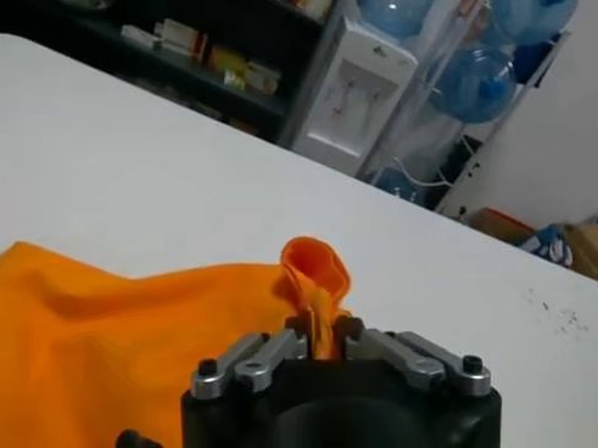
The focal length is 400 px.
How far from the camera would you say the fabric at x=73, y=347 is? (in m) That's 0.246 metres.
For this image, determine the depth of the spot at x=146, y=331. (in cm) 27.2 centimetres or so.
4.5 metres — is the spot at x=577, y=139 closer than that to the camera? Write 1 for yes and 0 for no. 1
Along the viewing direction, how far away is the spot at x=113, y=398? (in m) 0.254 metres from the camera.
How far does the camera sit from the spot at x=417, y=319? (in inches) 17.4 inches or so.
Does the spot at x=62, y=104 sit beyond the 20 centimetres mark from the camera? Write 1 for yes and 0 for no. 1
